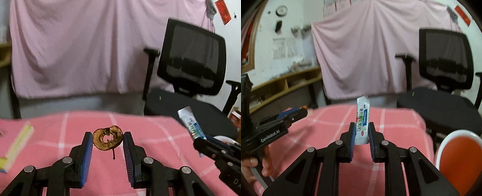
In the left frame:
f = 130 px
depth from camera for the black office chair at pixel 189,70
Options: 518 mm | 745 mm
745 mm
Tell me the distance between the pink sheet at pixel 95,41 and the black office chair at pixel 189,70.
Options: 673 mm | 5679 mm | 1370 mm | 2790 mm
673 mm
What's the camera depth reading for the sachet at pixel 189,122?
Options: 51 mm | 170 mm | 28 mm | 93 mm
170 mm
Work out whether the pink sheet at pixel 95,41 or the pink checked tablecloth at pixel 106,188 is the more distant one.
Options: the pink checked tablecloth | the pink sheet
the pink sheet
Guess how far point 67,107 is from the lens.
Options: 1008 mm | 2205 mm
1008 mm
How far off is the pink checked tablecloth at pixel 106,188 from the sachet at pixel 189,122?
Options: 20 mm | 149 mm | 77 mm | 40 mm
149 mm
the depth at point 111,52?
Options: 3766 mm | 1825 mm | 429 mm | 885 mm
885 mm
